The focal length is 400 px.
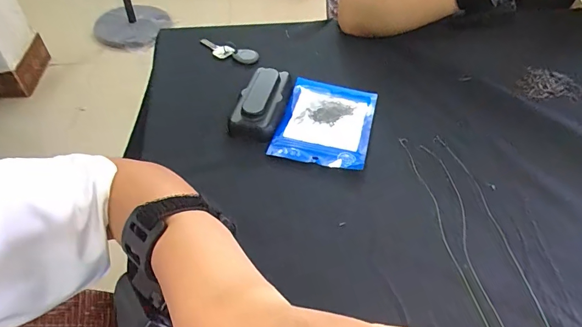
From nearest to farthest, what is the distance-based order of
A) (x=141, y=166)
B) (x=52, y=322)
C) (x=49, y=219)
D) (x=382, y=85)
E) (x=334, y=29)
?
(x=49, y=219) → (x=141, y=166) → (x=52, y=322) → (x=382, y=85) → (x=334, y=29)

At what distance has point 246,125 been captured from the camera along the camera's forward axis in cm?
42.0

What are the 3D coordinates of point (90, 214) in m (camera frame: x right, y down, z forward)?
(-0.132, 0.034, 0.262)

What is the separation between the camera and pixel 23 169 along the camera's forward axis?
258mm

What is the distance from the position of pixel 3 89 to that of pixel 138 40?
0.721 metres

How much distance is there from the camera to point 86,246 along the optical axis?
26.4 cm

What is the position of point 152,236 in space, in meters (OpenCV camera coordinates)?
(-0.076, 0.040, 0.218)

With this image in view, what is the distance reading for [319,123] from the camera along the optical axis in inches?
17.58

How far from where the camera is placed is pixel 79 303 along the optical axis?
1.393 ft

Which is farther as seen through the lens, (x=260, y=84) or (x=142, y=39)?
(x=142, y=39)

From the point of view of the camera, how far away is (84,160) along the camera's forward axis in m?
0.285

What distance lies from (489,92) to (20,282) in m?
0.488

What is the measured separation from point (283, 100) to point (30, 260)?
29.2cm

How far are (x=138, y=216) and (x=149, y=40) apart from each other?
2.129 m

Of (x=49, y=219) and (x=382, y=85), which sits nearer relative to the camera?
(x=49, y=219)

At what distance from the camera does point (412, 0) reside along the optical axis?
548mm

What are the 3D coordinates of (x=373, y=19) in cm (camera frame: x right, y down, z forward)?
(11.8, -20.8, 57.2)

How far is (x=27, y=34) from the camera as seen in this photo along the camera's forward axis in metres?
1.506

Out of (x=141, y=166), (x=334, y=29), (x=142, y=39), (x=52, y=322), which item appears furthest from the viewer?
(x=142, y=39)

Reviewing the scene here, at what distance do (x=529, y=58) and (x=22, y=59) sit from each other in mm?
1708

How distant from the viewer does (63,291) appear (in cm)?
26.5

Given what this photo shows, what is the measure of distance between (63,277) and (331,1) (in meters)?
0.751

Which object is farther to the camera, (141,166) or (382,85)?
(382,85)
